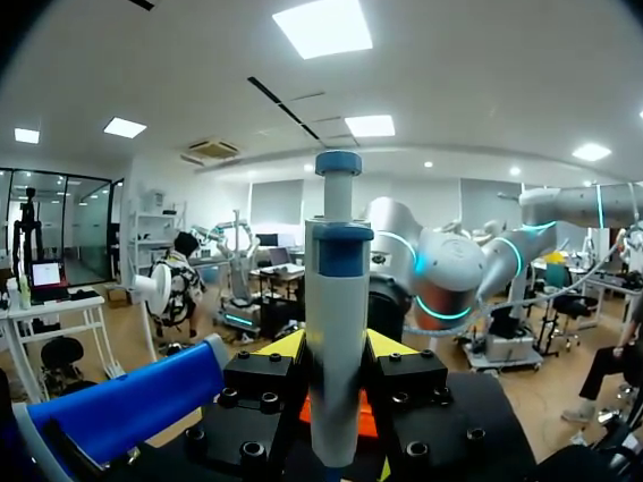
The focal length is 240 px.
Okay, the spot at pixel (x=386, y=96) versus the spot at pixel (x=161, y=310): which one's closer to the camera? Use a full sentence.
In the depth comparison of the spot at pixel (x=386, y=96) and the spot at pixel (x=161, y=310), the closer one is the spot at pixel (x=161, y=310).

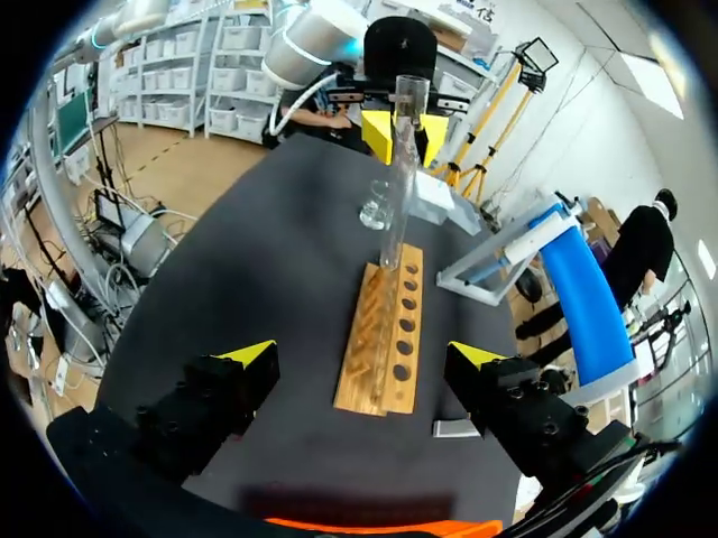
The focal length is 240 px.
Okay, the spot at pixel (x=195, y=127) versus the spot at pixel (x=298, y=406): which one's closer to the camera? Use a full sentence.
In the depth comparison of the spot at pixel (x=195, y=127) and the spot at pixel (x=298, y=406), the closer one is the spot at pixel (x=298, y=406).

